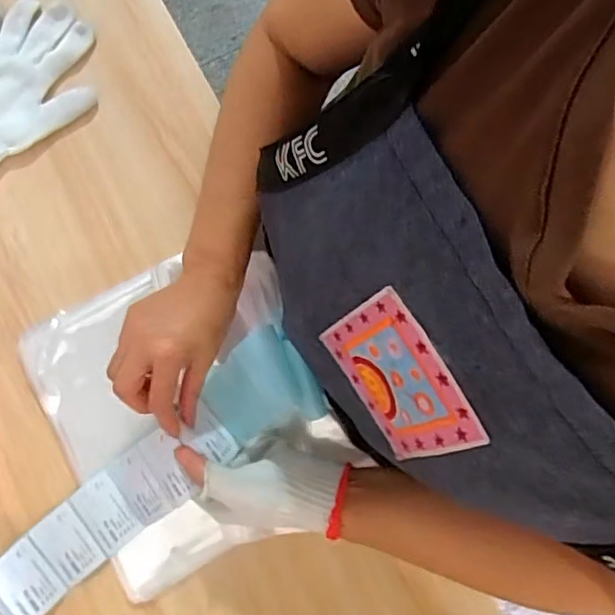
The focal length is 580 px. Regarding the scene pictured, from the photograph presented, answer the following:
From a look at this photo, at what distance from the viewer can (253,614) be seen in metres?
0.518

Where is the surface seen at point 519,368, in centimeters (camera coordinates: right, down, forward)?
(8.4, 2.3, 25.0)

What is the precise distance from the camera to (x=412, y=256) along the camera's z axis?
0.270 metres

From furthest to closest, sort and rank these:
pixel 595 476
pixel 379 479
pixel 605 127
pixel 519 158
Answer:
pixel 379 479 > pixel 595 476 > pixel 519 158 > pixel 605 127

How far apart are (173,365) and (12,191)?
0.249 meters

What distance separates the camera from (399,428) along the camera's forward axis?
323mm

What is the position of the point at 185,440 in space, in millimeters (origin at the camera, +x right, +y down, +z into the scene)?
(-100, 103, 464)

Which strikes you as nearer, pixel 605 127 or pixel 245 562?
pixel 605 127

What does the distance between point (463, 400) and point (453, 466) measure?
4.1 centimetres

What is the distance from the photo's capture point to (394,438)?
334 mm

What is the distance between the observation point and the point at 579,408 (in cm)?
23.6

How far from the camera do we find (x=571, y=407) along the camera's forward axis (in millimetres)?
239

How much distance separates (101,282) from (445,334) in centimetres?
35.7

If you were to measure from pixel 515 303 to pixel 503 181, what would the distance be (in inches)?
1.85

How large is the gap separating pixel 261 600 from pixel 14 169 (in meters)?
0.442

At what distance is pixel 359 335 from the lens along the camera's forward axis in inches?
12.46

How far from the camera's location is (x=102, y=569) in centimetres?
49.5

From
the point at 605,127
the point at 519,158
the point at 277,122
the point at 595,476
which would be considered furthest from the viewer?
the point at 277,122

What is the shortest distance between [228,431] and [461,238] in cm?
30.8

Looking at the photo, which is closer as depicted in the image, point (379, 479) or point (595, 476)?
point (595, 476)

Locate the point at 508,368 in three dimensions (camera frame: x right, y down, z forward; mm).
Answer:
(81, 23, 255)

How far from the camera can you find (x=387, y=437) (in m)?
0.340
